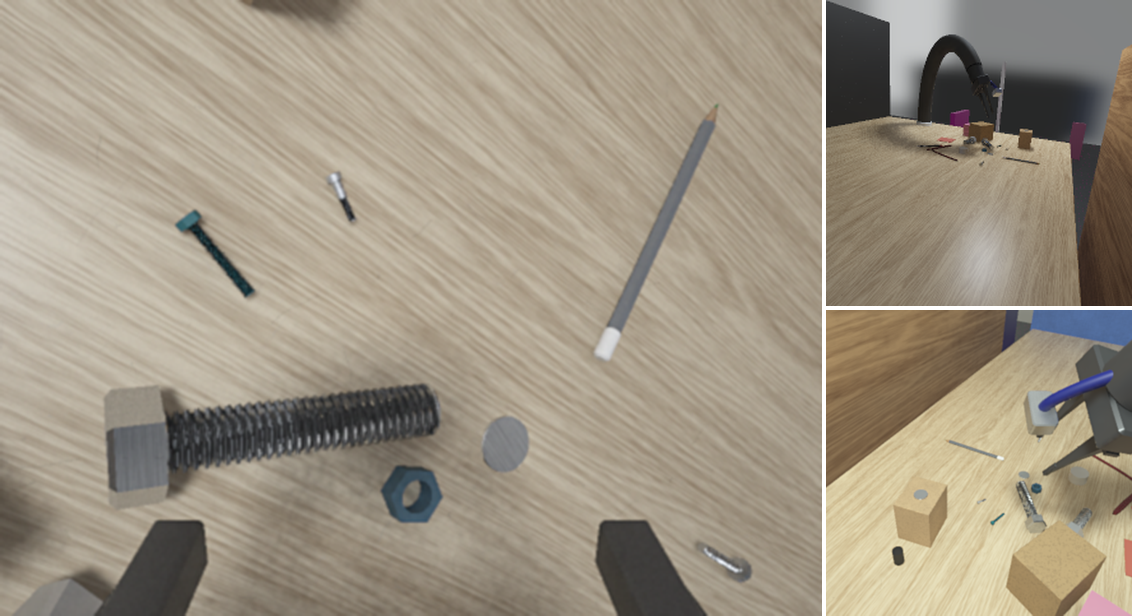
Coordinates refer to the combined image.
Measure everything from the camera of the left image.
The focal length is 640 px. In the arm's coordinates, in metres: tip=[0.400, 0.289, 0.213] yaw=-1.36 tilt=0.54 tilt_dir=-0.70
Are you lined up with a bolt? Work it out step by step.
Bolt: at (247, 432)
Where the gripper would land: (234, 419)
Offset right in the picture ≈ 0.003 m
Offset up in the picture ≈ -0.004 m
Picture right, in the arm's axes = (cos(yaw), sin(yaw)) = (cos(-1.36), sin(-1.36)) = (0.209, -0.978)
Picture up, in the arm's axes = (-sin(yaw), cos(yaw)) = (0.978, 0.209)
Move = offset right * picture right + offset up * picture up = 0.003 * (0.209, -0.978) + (-0.004) * (0.978, 0.209) = (-0.003, -0.004) m
New position = tip + move = (0.400, 0.289) + (-0.003, -0.004) = (0.397, 0.285) m
Distance to move = sqrt((-0.003)^2 + (-0.004)^2) = 0.005 m
Lined up (within 0.02 m)? 0.005 < 0.02, so yes
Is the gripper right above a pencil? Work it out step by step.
Pencil: at (655, 239)
Where the gripper would land: (234, 419)
Offset right in the picture ≈ 0.196 m
Offset up in the picture ≈ 0.070 m
Picture right, in the arm's axes = (cos(yaw), sin(yaw)) = (cos(-1.36), sin(-1.36)) = (0.209, -0.978)
Picture up, in the arm's axes = (-sin(yaw), cos(yaw)) = (0.978, 0.209)
Move = offset right * picture right + offset up * picture up = 0.196 * (0.209, -0.978) + 0.070 * (0.978, 0.209) = (0.109, -0.177) m
New position = tip + move = (0.400, 0.289) + (0.109, -0.177) = (0.509, 0.112) m
Distance to move = sqrt(0.109^2 + (-0.177)^2) = 0.208 m
Lined up (within 0.02 m)? 0.208 >= 0.02, so no
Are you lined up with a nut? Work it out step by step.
Nut: at (422, 499)
Where the gripper would land: (234, 419)
Offset right in the picture ≈ 0.076 m
Offset up in the picture ≈ -0.039 m
Picture right, in the arm's axes = (cos(yaw), sin(yaw)) = (cos(-1.36), sin(-1.36)) = (0.209, -0.978)
Picture up, in the arm's axes = (-sin(yaw), cos(yaw)) = (0.978, 0.209)
Move = offset right * picture right + offset up * picture up = 0.076 * (0.209, -0.978) + (-0.039) * (0.978, 0.209) = (-0.022, -0.082) m
New position = tip + move = (0.400, 0.289) + (-0.022, -0.082) = (0.378, 0.207) m
Distance to move = sqrt((-0.022)^2 + (-0.082)^2) = 0.085 m
Lined up (within 0.02 m)? 0.085 >= 0.02, so no
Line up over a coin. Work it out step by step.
Coin: at (505, 443)
Where the gripper would land: (234, 419)
Offset right in the picture ≈ 0.115 m
Offset up in the picture ≈ -0.021 m
Picture right, in the arm's axes = (cos(yaw), sin(yaw)) = (cos(-1.36), sin(-1.36)) = (0.209, -0.978)
Picture up, in the arm's axes = (-sin(yaw), cos(yaw)) = (0.978, 0.209)
Move = offset right * picture right + offset up * picture up = 0.115 * (0.209, -0.978) + (-0.021) * (0.978, 0.209) = (0.003, -0.117) m
New position = tip + move = (0.400, 0.289) + (0.003, -0.117) = (0.403, 0.172) m
Distance to move = sqrt(0.003^2 + (-0.117)^2) = 0.117 m
Lined up before moving (within 0.02 m)? 0.117 >= 0.02, so no
